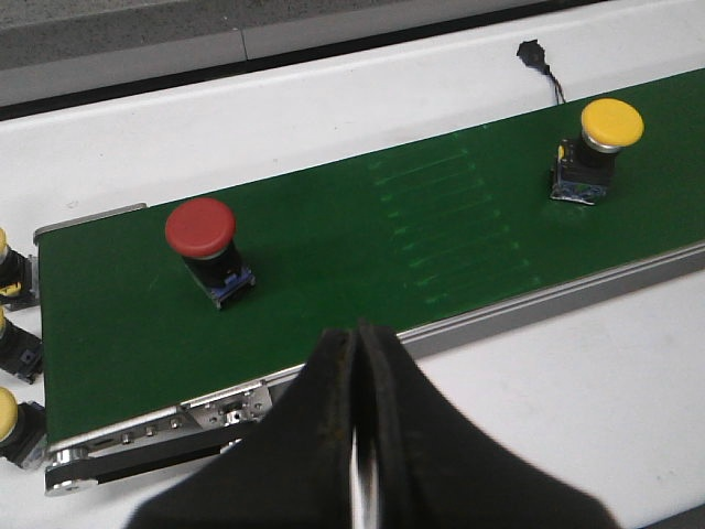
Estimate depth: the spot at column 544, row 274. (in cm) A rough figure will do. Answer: 37
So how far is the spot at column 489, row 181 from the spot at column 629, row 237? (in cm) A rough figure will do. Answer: 11
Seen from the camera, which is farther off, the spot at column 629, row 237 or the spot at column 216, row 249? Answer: spot at column 629, row 237
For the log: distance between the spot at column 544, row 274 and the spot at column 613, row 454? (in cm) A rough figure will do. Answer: 14
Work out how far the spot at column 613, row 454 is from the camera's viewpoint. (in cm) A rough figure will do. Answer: 39
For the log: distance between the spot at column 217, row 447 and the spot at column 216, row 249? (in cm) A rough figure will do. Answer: 13
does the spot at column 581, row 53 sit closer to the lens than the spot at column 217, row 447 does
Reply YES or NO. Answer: NO
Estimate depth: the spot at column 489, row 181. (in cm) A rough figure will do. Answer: 41
